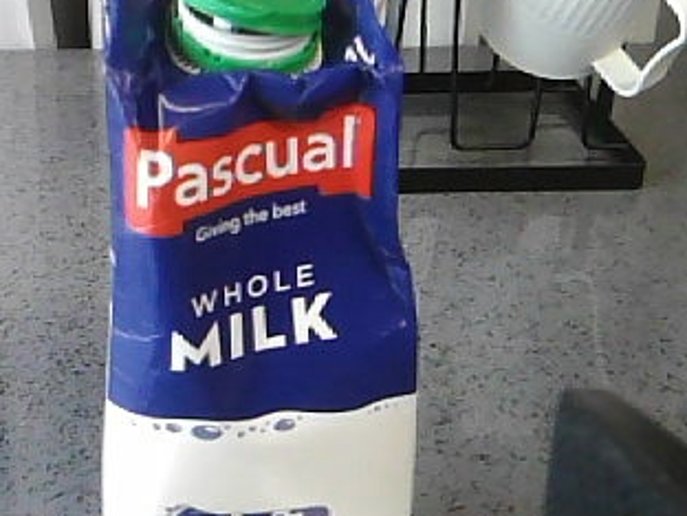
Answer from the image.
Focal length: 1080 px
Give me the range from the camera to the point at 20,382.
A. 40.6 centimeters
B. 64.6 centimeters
A
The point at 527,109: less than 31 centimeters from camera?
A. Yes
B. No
B
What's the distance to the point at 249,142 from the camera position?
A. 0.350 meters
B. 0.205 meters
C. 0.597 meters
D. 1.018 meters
B
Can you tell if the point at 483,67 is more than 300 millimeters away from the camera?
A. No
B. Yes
B
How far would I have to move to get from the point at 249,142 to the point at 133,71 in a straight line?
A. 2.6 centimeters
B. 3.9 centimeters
A
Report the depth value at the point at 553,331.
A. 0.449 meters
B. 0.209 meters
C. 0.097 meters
A
